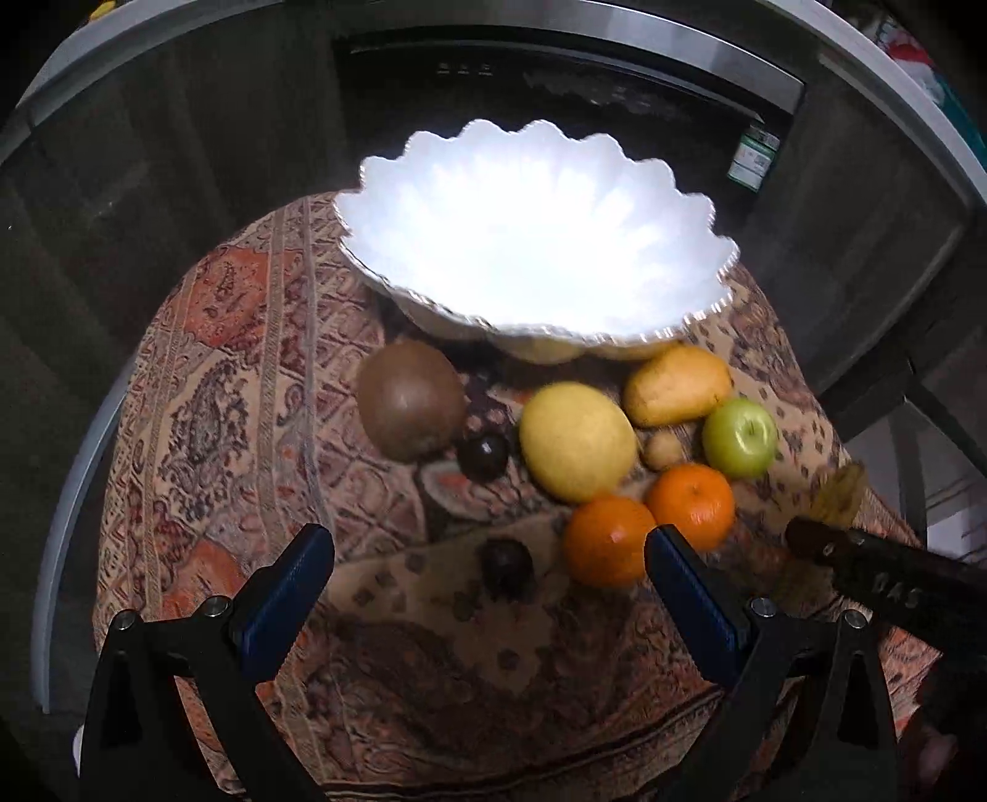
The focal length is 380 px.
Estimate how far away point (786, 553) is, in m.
0.178
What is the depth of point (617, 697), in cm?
14.5
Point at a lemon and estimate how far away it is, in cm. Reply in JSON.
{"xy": [577, 438], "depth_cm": 16.4}
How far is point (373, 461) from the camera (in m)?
0.204
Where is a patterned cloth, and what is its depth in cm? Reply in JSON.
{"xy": [409, 680], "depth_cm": 14.9}
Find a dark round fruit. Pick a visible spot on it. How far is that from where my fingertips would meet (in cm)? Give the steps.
Where the fingertips would meet: at (487, 518), depth: about 13.1 cm
Dark round fruit: at (481, 455), depth: about 18.7 cm
Ahead = object depth - fingertip depth = 18.7 - 13.1 = 5.6 cm
Right of the fingertips: about -0.3 cm
Down from the fingertips: about -1.7 cm
Total distance = sqrt(ahead^2 + right^2 + down^2) = sqrt(5.6^2 + (-0.3)^2 + (-1.7)^2) = 5.9 cm
